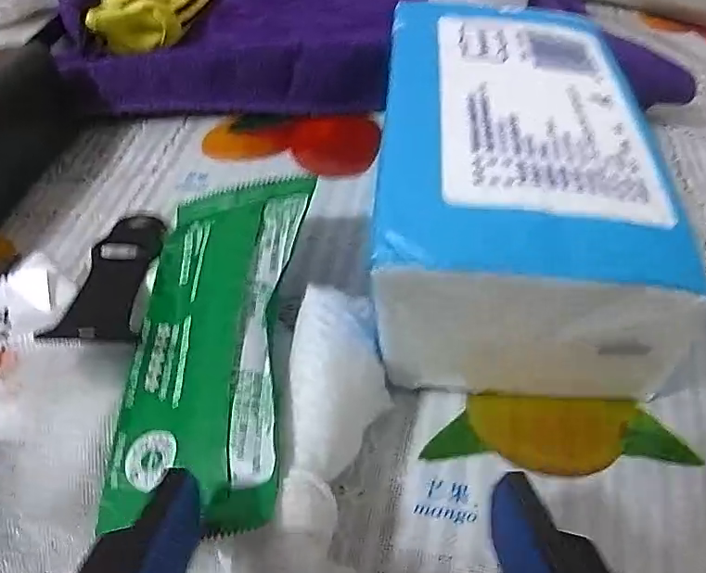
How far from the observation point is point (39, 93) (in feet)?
0.788

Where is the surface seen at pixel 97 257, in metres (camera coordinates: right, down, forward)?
(-0.094, -0.012, 0.195)

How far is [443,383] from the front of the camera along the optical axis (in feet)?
0.539

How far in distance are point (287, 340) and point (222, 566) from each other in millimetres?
64

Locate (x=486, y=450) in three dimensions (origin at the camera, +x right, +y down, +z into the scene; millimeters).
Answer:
(38, 46, 154)

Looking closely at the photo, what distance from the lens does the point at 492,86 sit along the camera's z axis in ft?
0.570

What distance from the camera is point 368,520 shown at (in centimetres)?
14.3

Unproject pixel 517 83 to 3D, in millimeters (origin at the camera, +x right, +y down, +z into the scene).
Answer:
(54, -67, 174)

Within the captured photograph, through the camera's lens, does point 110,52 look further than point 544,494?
Yes

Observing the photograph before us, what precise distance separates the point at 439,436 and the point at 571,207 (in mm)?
74

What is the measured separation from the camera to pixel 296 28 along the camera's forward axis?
0.340 meters

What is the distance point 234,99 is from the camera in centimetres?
26.3

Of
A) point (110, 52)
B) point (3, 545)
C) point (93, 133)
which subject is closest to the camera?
point (3, 545)

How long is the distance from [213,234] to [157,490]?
98mm

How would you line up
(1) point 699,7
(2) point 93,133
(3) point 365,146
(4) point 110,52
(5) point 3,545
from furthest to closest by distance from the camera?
(1) point 699,7
(4) point 110,52
(2) point 93,133
(3) point 365,146
(5) point 3,545

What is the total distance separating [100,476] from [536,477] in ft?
0.402

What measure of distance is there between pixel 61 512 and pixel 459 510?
11.2cm

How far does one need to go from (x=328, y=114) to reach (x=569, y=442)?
18.8cm

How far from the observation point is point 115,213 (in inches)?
9.24

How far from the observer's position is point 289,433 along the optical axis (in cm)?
13.3

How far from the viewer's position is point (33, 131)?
24.3cm

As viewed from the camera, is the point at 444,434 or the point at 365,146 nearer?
the point at 444,434

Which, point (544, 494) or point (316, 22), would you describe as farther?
point (316, 22)
